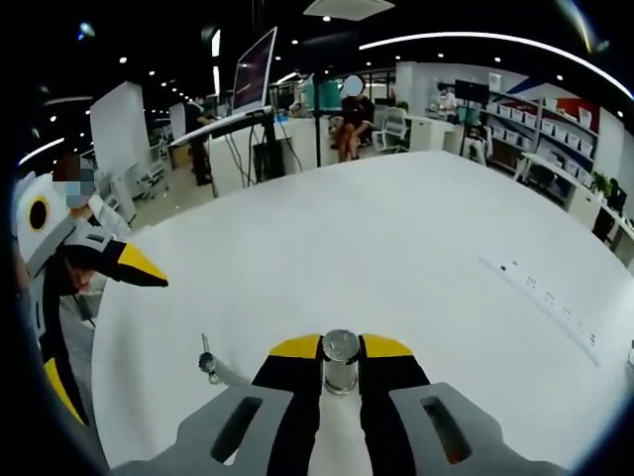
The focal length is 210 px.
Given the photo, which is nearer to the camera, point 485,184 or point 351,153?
point 485,184

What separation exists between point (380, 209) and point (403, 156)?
0.418 meters

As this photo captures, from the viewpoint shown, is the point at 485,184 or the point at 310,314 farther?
the point at 485,184

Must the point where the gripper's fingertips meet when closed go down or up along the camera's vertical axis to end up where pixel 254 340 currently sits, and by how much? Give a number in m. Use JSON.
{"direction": "down", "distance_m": 0.031}

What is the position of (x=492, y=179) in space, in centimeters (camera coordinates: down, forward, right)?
(-20.5, 51.8, 53.6)

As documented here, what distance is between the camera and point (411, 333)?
172 millimetres

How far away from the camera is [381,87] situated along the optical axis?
4392 millimetres

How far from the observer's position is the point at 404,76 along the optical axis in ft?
12.804

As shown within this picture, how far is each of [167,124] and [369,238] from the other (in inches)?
211.24

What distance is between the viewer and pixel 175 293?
0.214 metres

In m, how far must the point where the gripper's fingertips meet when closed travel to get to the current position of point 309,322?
0.070

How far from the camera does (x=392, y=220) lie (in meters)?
0.324

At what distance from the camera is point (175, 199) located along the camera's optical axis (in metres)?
2.384

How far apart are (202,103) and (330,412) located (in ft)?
12.573

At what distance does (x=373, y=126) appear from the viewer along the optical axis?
2062mm

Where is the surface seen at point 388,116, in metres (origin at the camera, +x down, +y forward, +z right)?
(-2.183, 3.088, 1.016)

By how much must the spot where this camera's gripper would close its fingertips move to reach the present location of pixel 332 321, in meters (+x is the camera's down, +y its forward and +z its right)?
(0.014, 0.064, -0.002)

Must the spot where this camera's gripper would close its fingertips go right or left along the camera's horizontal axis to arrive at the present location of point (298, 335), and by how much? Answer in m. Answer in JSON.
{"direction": "left", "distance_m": 0.033}

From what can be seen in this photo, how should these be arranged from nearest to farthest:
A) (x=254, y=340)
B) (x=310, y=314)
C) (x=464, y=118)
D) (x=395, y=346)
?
(x=395, y=346) < (x=254, y=340) < (x=310, y=314) < (x=464, y=118)

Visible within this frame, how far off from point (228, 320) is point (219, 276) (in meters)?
0.074

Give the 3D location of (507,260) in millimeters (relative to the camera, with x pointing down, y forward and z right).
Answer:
(28, 233, 269)

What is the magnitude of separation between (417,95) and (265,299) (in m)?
5.778

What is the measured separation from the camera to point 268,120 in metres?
0.605

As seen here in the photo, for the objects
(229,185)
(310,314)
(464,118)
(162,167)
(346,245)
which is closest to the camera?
(310,314)

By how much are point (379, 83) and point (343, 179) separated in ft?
19.012

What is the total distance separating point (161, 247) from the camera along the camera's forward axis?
0.293 meters

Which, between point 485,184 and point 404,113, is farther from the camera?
point 404,113
